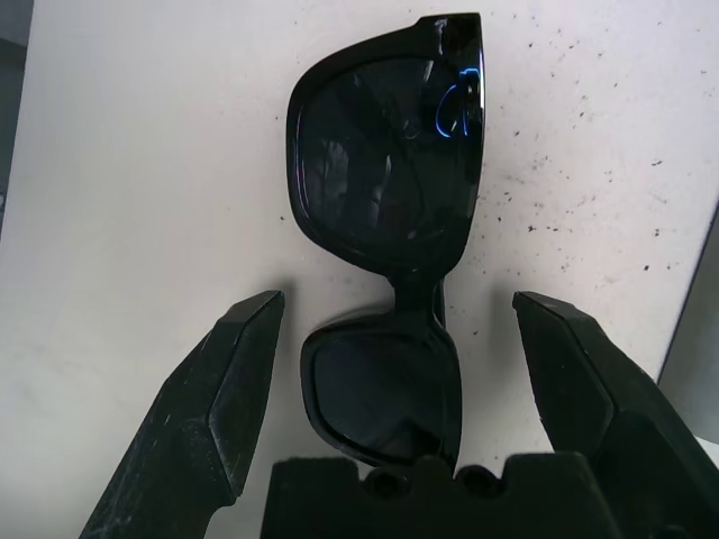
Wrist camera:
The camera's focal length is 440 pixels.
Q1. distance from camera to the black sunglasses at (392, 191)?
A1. 0.112 m

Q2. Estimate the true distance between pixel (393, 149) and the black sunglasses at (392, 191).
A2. 0.010 m

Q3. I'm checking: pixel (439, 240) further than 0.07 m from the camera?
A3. Yes

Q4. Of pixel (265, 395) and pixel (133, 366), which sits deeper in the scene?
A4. Pixel (133, 366)

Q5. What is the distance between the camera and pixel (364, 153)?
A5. 0.110 m

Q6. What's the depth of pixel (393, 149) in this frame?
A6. 0.108 m

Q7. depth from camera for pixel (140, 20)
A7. 0.109 m

